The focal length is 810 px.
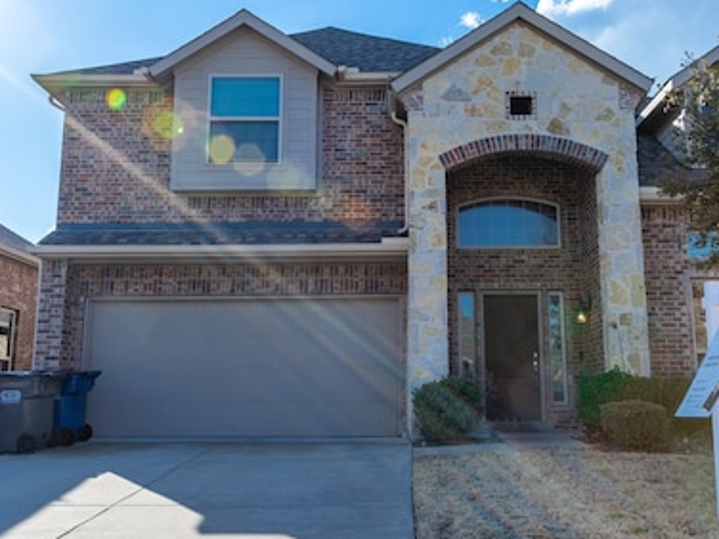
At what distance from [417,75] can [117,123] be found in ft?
16.4

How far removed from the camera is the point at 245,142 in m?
12.7

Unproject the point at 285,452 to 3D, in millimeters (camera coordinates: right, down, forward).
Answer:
(-926, 2311, 10460)

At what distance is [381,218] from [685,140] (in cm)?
482

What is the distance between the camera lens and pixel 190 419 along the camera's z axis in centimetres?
1218

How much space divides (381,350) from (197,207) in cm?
363

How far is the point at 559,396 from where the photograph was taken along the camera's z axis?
40.4 ft

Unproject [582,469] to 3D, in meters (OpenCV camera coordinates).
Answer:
(2.20, 1.96, 7.96)

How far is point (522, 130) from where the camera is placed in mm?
11419

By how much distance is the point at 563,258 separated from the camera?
1250cm

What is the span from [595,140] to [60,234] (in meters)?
8.14

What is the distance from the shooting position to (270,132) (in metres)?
12.7

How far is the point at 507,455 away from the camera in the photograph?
870 centimetres

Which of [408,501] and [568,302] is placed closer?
[408,501]

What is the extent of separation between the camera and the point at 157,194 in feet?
41.9

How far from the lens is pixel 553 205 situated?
12655 millimetres

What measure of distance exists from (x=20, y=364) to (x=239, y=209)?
7669 millimetres

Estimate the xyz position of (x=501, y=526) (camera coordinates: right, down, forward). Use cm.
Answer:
(106, 191, 607)

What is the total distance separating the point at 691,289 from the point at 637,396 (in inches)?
101

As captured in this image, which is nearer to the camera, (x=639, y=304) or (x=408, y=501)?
(x=408, y=501)

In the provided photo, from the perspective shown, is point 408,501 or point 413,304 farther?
point 413,304
